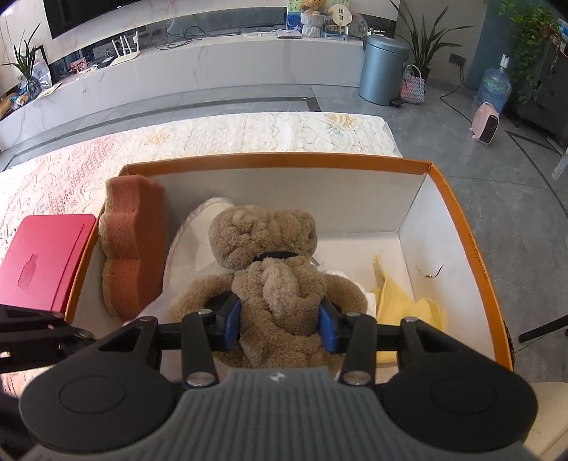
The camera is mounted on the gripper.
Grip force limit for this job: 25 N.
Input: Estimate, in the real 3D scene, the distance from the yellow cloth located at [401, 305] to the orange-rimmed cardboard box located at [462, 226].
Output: 9.7 centimetres
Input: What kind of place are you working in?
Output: An indoor room with grey floor tiles
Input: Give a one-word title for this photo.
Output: Plushie
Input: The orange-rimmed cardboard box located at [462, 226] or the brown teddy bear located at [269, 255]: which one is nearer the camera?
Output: the brown teddy bear
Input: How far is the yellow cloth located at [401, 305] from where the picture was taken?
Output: 23.6 centimetres
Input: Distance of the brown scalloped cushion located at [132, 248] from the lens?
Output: 16.6 centimetres
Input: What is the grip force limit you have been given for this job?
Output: The grip force limit for this job is 25 N.
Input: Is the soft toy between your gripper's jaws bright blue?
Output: No, the soft toy between my gripper's jaws is brown.
